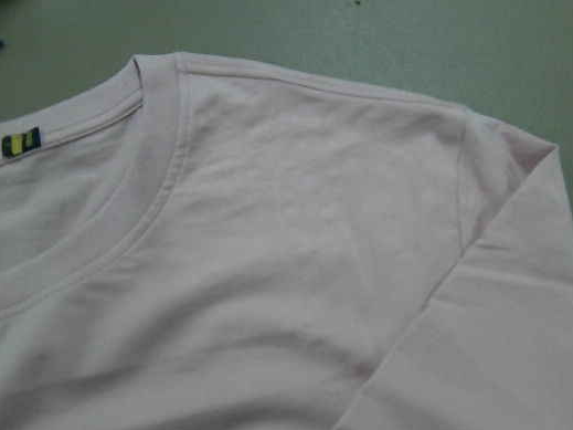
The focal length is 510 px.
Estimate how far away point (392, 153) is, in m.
0.223
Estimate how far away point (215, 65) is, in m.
0.240
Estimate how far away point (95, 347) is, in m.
0.194
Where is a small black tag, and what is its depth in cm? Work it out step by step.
Position in the image: (14, 144)
Opposite edges: (3, 148), (39, 137)
Apparent span = √((39 - 3)² + (148 - 137)²) = 38 px
Physical span ≈ 1.6 cm
Distance = focal length · physical span / apparent span = 510 · 1.6 / 38 = 21.5 cm
